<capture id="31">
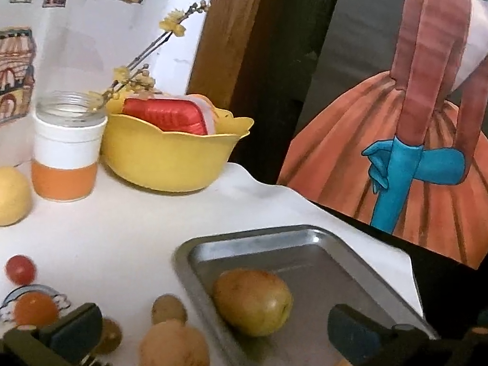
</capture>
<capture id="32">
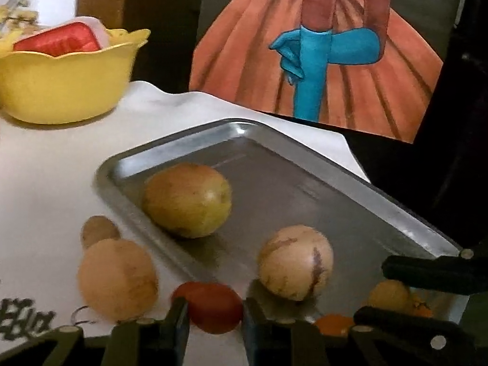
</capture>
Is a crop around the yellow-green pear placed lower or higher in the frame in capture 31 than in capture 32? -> Lower
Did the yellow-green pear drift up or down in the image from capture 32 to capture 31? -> Down
